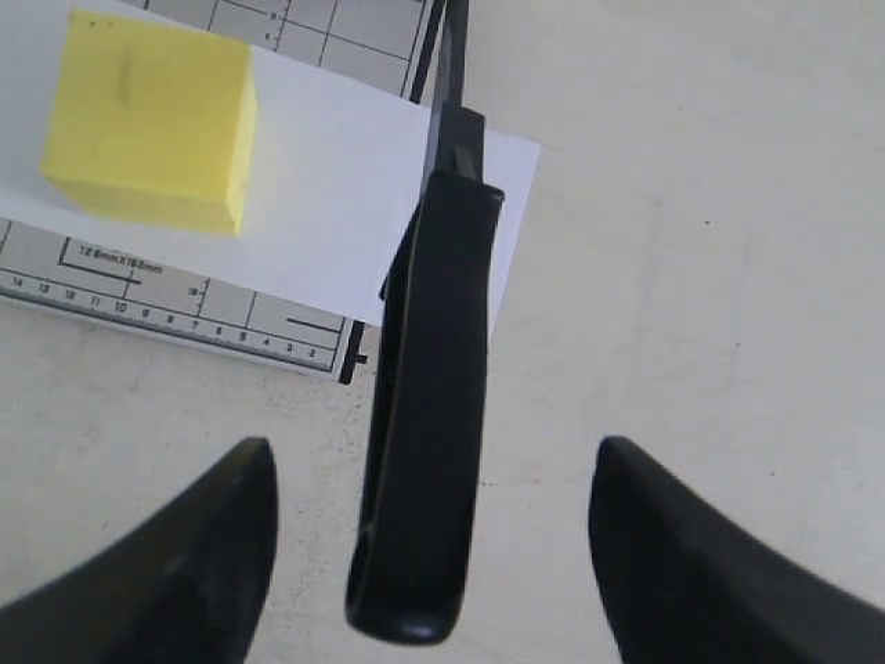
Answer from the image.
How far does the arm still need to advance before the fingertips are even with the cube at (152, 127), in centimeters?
14.1 cm.
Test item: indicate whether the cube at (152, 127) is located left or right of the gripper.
Left.
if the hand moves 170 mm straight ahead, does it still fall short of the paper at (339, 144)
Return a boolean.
True
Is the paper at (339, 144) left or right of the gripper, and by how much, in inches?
Left 1.7 in.
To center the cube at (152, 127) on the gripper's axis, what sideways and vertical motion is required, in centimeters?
Left 9.6 cm, then up 4.6 cm.
